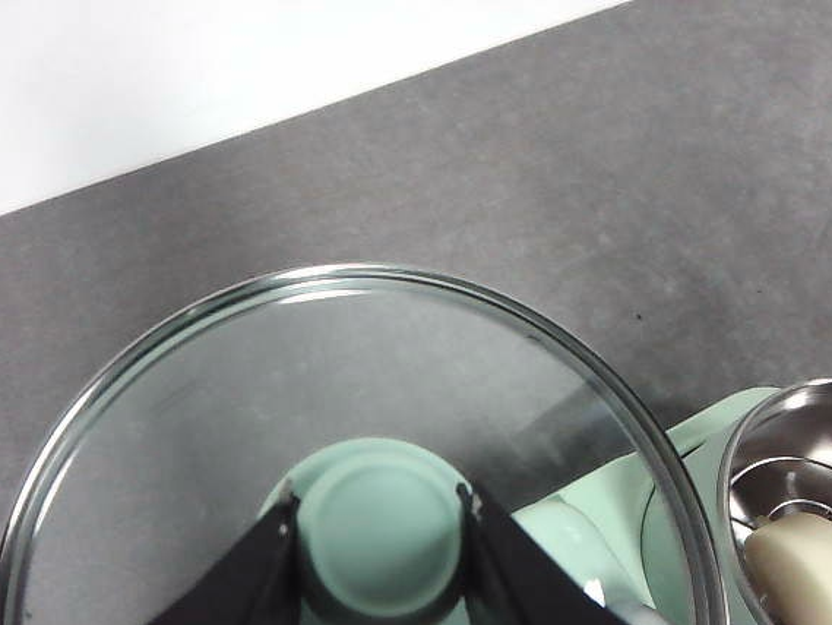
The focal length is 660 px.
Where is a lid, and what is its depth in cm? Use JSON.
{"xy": [285, 366], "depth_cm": 46.7}
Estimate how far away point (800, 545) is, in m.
0.312
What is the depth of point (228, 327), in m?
0.169
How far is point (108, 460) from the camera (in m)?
0.436
